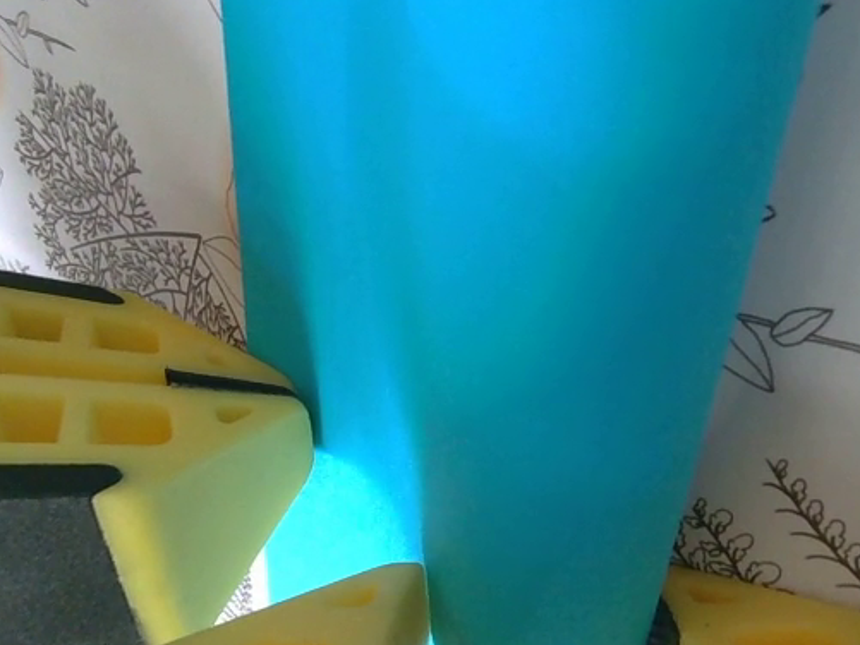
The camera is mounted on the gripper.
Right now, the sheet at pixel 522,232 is 5.4cm from the gripper tips.
